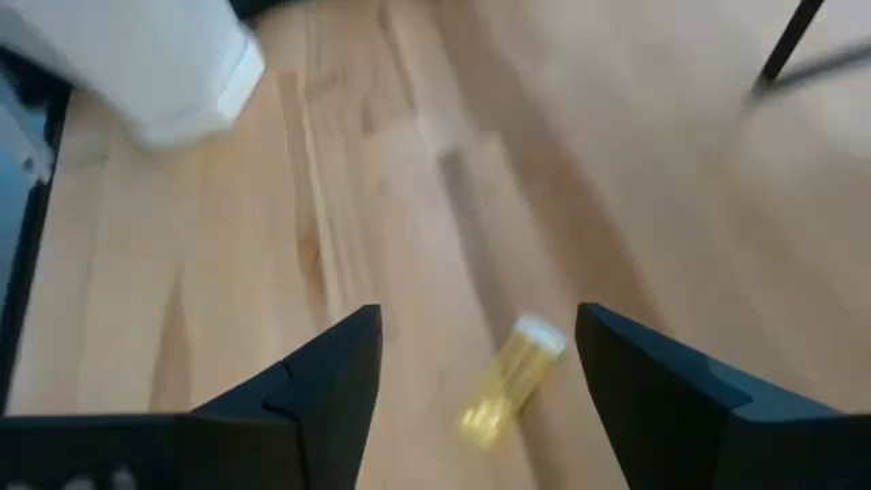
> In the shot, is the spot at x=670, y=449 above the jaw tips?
No.
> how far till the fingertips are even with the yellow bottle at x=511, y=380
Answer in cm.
About 9.0cm.
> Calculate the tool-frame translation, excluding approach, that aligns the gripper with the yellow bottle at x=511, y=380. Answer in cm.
2.3cm right / 8.8cm down.
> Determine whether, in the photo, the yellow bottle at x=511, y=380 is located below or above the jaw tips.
Below.
